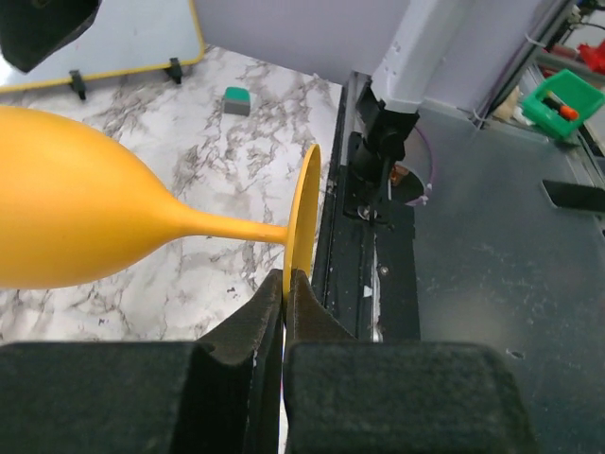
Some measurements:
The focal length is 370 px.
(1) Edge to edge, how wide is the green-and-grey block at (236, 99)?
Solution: 1.7 inches
